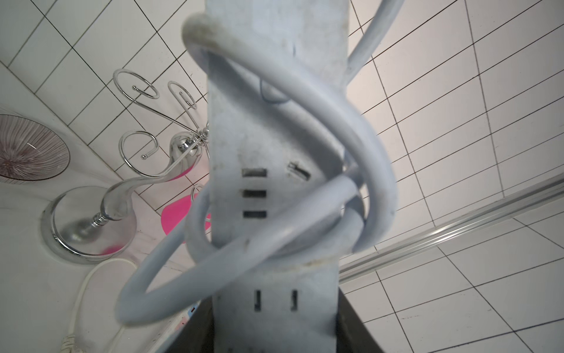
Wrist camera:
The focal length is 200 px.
- Has the spot at pixel [400, 96] got more than 0.2 metres of space between it and the camera?
- Yes.
- Tell me if the spot at pixel [362, 217] is farther away than the spot at pixel [120, 341].
- No.
- What distance separates the spot at pixel [48, 119] from the camera in m?
- Roughly 0.412 metres.
